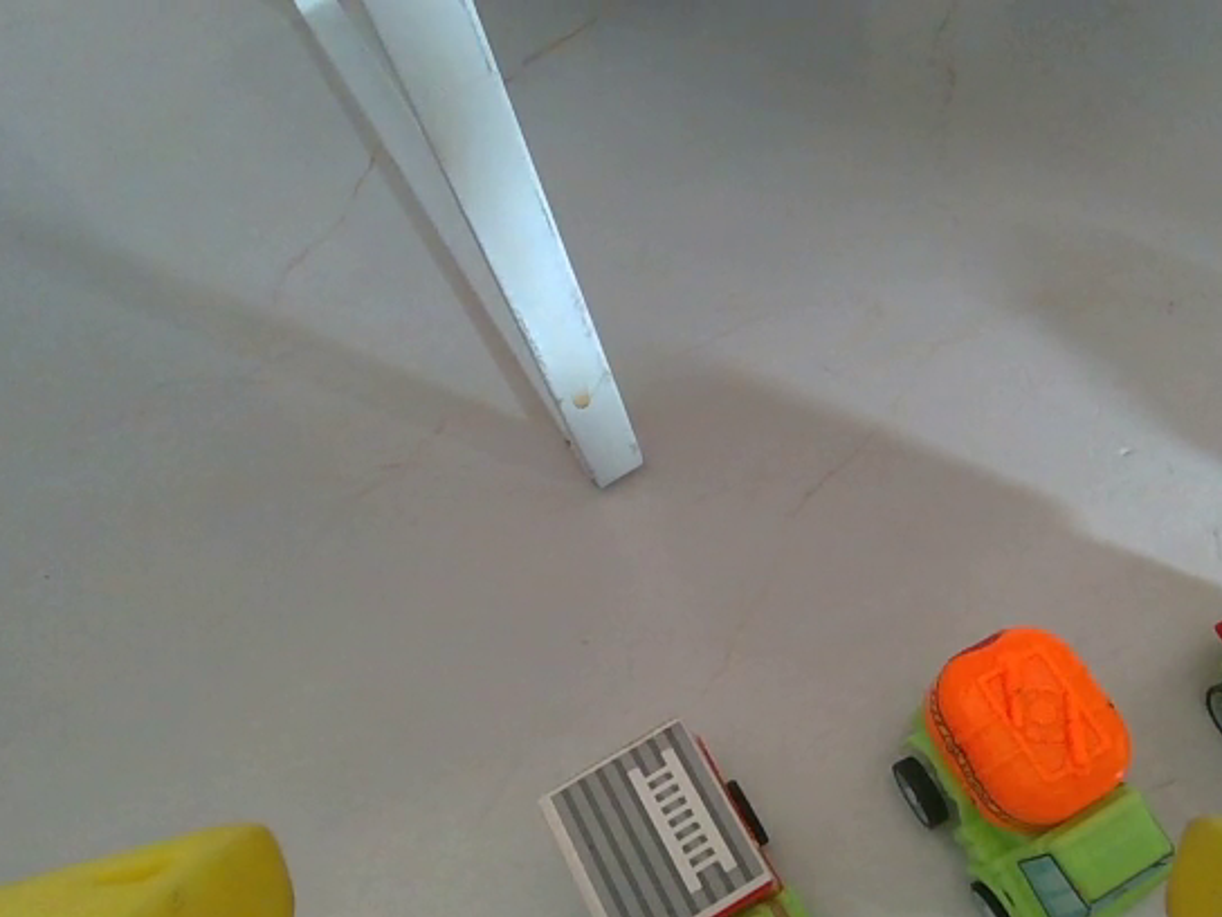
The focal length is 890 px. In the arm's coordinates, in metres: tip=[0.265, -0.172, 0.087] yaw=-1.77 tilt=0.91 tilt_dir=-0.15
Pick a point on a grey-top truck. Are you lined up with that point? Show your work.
Grey-top truck: pixel (686, 900)
Going straight down, the gripper lands at: (742, 895)
Error right in the picture ≈ -0.008 m
Error up in the picture ≈ -0.001 m
Picture right, in the arm's axes = (cos(yaw), sin(yaw)) = (cos(-1.77), sin(-1.77)) = (-0.198, -0.980)
Picture up, in the arm's axes = (-sin(yaw), cos(yaw)) = (0.980, -0.198)
Move = error right * picture right + error up * picture up = -0.008 * (-0.198, -0.980) + (-0.001) * (0.980, -0.198) = (0.001, 0.008) m
Goal = tip + move = (0.265, -0.172) + (0.001, 0.008) = (0.266, -0.164) m
Length of the move = sqrt(0.001^2 + 0.008^2) = 0.008 m
Lined up (within 0.02 m)? 0.008 < 0.02, so yes
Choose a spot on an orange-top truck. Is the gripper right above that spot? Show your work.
Orange-top truck: pixel (1029, 799)
Going straight down, the gripper lands at: (742, 895)
Error right in the picture ≈ 0.043 m
Error up in the picture ≈ 0.013 m
Picture right, in the arm's axes = (cos(yaw), sin(yaw)) = (cos(-1.77), sin(-1.77)) = (-0.198, -0.980)
Picture up, in the arm's axes = (-sin(yaw), cos(yaw)) = (0.980, -0.198)
Move = error right * picture right + error up * picture up = 0.043 * (-0.198, -0.980) + 0.013 * (0.980, -0.198) = (0.004, -0.045) m
Goal = tip + move = (0.265, -0.172) + (0.004, -0.045) = (0.269, -0.217) m
Length of the move = sqrt(0.004^2 + (-0.045)^2) = 0.045 m
Lined up (within 0.02 m)? 0.045 >= 0.02, so no
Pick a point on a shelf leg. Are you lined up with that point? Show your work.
Shelf leg: pixel (520, 293)
Going straight down, the gripper lands at: (742, 895)
Error right in the picture ≈ -0.031 m
Error up in the picture ≈ 0.084 m
Picture right, in the arm's axes = (cos(yaw), sin(yaw)) = (cos(-1.77), sin(-1.77)) = (-0.198, -0.980)
Picture up, in the arm's axes = (-sin(yaw), cos(yaw)) = (0.980, -0.198)
Move = error right * picture right + error up * picture up = -0.031 * (-0.198, -0.980) + 0.084 * (0.980, -0.198) = (0.088, 0.014) m
Goal = tip + move = (0.265, -0.172) + (0.088, 0.014) = (0.353, -0.158) m
Length of the move = sqrt(0.088^2 + 0.014^2) = 0.089 m
Lined up (within 0.02 m)? 0.089 >= 0.02, so no
